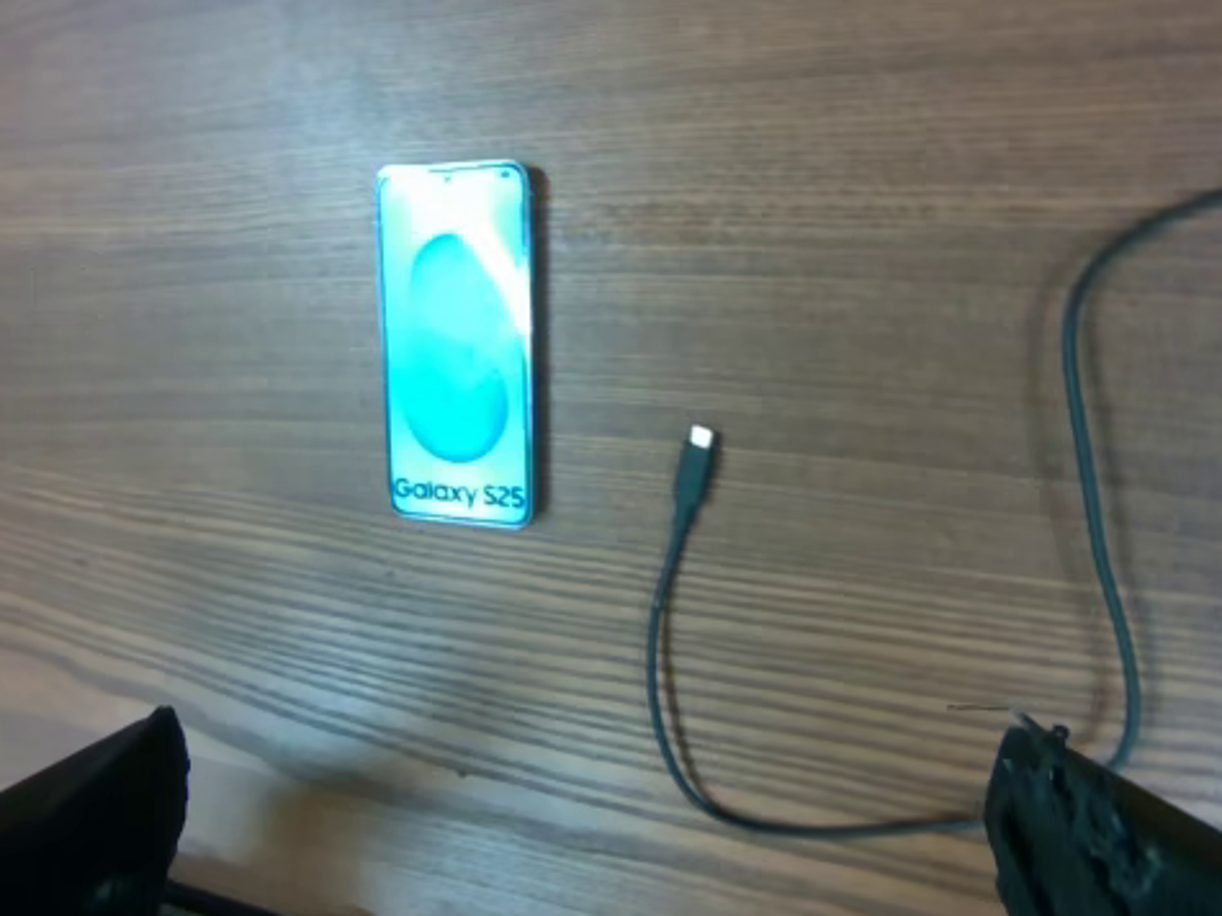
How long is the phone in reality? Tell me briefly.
Around 5.8 inches, longest side.

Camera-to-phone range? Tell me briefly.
That's 13.3 inches.

